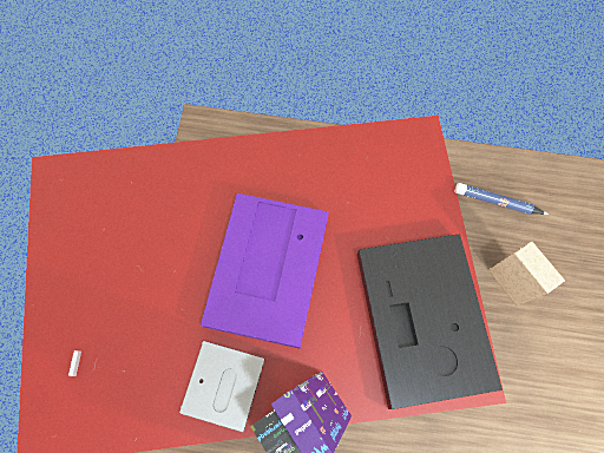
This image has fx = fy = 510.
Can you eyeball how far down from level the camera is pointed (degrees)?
72 deg.
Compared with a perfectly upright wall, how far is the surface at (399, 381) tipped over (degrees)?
90 deg.
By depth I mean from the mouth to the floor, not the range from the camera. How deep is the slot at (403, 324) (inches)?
0.7 in.
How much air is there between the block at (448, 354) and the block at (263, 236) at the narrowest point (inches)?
1.9 in.
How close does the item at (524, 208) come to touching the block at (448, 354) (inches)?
2.5 in.
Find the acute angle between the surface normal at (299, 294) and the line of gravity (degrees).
0 deg.
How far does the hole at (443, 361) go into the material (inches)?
0.2 in.
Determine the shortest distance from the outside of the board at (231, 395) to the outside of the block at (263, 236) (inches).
0.7 in.
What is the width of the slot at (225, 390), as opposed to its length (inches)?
0.7 in.
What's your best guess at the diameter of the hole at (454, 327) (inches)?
0.4 in.
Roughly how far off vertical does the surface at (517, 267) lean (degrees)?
1 deg.
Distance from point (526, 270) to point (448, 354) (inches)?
5.4 in.
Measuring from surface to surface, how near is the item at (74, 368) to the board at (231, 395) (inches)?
5.4 in.
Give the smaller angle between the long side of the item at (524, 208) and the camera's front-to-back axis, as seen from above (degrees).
74 deg.
